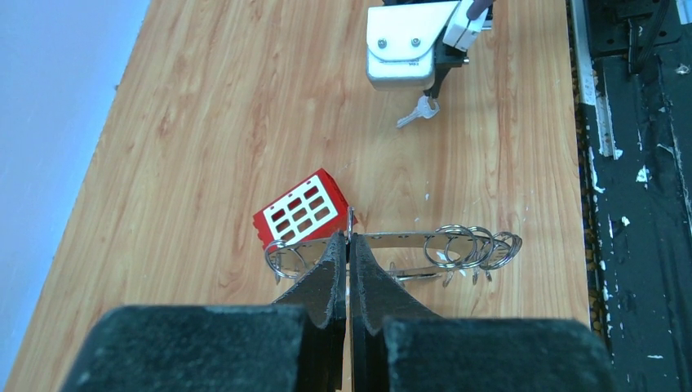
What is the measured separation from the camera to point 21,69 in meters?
0.52

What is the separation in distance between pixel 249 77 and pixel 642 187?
0.49 meters

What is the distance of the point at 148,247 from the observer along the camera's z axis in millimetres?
478

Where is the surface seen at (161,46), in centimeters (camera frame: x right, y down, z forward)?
(-34.4, -27.5, 62.7)

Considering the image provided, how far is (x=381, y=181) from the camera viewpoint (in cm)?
38.7

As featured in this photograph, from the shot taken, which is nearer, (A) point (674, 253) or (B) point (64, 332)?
(A) point (674, 253)

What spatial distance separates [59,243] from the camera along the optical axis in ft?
1.82

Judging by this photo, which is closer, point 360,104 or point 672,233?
point 672,233

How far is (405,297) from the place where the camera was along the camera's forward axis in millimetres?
85

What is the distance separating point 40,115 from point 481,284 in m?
0.68

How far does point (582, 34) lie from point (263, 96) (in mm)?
388

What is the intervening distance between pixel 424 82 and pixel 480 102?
18.5cm

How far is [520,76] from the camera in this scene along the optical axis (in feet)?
1.21

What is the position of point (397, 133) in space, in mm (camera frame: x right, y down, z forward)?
(51, -74, 399)

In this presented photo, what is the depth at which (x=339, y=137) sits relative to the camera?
426 mm

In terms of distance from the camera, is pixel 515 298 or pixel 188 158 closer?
pixel 515 298

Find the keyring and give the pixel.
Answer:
(463,265)

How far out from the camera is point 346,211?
0.36 metres
